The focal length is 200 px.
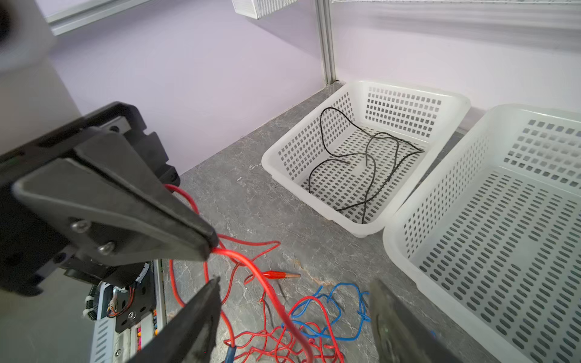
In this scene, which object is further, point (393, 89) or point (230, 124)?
point (230, 124)

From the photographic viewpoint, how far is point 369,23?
0.570 meters

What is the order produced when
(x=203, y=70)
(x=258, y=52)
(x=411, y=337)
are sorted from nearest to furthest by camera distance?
1. (x=411, y=337)
2. (x=203, y=70)
3. (x=258, y=52)

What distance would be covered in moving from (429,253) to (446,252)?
2.4 centimetres

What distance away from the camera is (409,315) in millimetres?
71

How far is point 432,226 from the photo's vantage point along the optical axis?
0.329m

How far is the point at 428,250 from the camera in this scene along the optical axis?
1.068 feet

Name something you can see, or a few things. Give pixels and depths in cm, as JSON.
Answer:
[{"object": "basket", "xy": [408, 89], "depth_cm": 44.7}]

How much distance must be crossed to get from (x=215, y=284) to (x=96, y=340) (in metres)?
0.494

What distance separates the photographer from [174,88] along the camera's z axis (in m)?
0.562

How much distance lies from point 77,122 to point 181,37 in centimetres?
52.4

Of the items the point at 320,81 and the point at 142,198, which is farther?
the point at 320,81

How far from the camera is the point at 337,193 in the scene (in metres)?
0.438

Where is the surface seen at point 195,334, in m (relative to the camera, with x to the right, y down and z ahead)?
(-0.035, 0.054, 0.073)

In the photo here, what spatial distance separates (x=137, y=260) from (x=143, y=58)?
566 millimetres

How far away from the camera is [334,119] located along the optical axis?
0.517 meters

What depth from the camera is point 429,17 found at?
0.444 meters

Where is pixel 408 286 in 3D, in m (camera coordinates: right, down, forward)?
(0.173, 0.158, 0.307)
